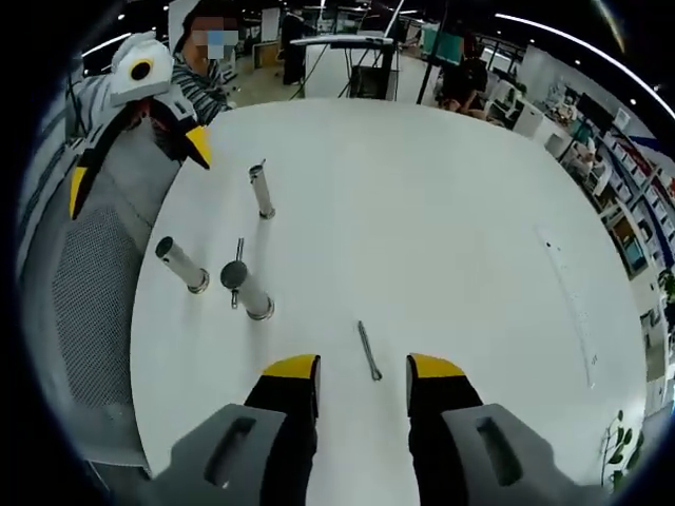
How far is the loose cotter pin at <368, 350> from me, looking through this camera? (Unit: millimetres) 168 millimetres
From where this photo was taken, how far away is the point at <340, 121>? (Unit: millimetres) 367 millimetres
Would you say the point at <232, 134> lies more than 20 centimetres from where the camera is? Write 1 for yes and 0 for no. 1
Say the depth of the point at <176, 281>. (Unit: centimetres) 17.7 centimetres
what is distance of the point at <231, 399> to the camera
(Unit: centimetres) 13.3 centimetres
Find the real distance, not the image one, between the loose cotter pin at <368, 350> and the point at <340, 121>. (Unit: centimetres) 38.9 centimetres
